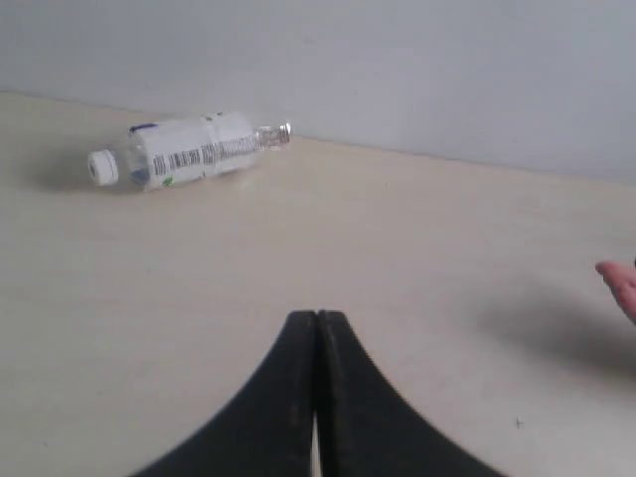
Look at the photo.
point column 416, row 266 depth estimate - 0.516 meters
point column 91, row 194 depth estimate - 0.470 meters
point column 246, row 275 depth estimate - 0.445 meters
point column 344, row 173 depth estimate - 0.615 meters
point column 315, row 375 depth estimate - 0.097 meters
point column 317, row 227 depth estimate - 0.522 meters
